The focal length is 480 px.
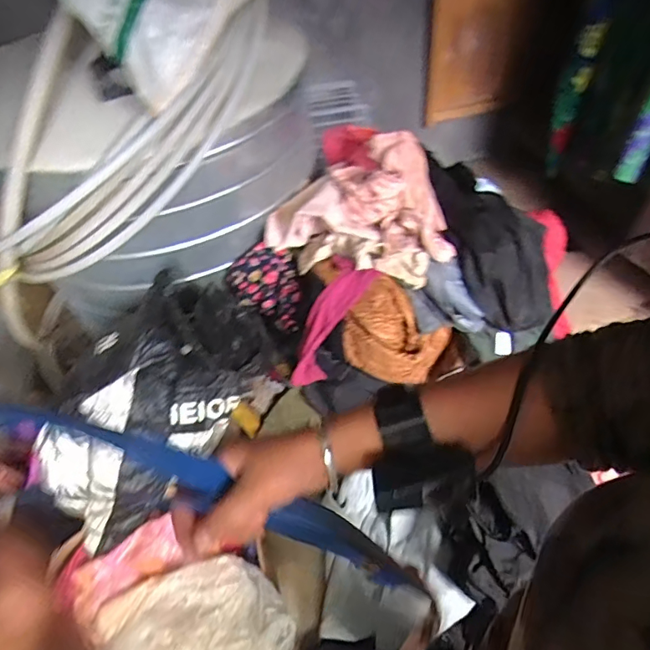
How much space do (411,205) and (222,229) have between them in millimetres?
466

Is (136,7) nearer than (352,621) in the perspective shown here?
Yes

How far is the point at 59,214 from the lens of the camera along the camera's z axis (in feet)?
3.429

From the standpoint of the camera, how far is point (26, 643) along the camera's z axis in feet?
0.617

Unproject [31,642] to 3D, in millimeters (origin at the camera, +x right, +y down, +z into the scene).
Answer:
(-116, 126, 189)

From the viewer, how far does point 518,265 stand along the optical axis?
105.2 cm

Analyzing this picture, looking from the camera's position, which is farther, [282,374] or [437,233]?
[282,374]

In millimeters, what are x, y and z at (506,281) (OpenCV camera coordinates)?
(403, -96, 1060)

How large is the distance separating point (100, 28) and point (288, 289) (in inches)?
24.99

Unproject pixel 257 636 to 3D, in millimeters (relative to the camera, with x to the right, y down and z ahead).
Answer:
(-125, 576, 881)

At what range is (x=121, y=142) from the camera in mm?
987

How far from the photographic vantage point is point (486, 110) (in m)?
1.981

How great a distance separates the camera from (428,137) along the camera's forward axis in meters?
2.368

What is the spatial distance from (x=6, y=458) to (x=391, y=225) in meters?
0.966

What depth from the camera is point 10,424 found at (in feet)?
3.355

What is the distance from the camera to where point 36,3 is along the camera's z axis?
154.1 cm

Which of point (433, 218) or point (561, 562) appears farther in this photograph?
point (433, 218)

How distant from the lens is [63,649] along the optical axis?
0.195 metres

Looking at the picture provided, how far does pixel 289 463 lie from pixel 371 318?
0.741 m

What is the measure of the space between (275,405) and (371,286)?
14.83 inches

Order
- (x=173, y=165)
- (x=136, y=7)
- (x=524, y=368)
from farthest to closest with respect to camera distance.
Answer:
(x=173, y=165) > (x=136, y=7) > (x=524, y=368)

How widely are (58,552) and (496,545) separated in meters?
0.889

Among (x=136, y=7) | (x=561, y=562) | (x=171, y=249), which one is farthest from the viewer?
(x=171, y=249)
